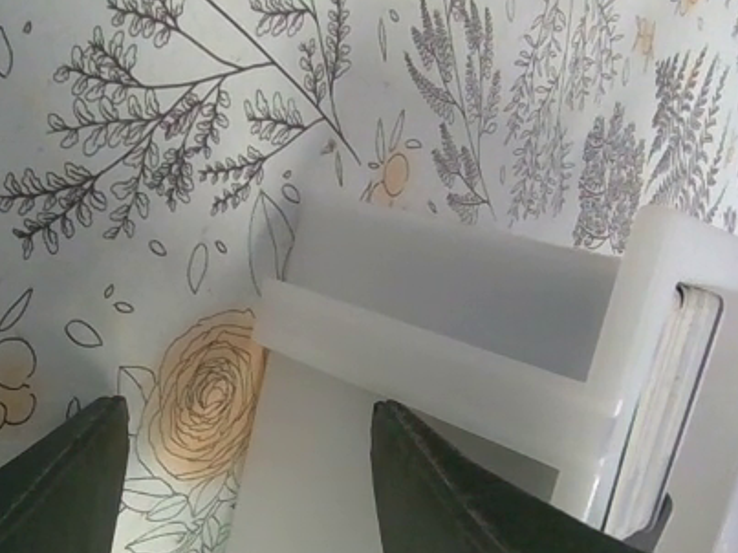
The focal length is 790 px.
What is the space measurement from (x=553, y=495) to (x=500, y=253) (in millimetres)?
44

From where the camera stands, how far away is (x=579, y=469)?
12.7 cm

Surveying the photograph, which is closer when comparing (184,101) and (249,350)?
(184,101)

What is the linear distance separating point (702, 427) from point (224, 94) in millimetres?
152

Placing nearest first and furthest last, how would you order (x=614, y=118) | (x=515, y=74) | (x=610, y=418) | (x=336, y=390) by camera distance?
1. (x=610, y=418)
2. (x=336, y=390)
3. (x=515, y=74)
4. (x=614, y=118)

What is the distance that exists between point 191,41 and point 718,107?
315 millimetres

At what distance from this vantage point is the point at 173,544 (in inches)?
6.55

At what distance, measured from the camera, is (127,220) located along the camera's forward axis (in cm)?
13.7

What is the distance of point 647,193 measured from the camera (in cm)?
34.5

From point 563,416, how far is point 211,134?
0.080m

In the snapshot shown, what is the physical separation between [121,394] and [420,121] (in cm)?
10.2

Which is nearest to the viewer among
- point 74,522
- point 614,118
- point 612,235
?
point 74,522

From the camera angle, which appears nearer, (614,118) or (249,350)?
(249,350)

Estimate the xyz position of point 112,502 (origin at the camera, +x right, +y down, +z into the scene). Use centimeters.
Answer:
(-4.6, 4.0, 13.4)

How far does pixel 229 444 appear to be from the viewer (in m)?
0.174

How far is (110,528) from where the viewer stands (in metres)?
0.131

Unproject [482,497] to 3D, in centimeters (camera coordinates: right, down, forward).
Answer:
(1.3, 2.7, 9.6)

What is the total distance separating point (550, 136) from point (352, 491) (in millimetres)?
145

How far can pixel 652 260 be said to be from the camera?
0.405 feet

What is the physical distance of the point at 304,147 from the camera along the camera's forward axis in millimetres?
170

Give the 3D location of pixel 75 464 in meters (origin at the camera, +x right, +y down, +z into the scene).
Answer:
(-0.041, 0.026, 0.106)

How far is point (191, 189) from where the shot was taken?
0.147 m

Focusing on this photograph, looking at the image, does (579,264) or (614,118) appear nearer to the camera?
(579,264)
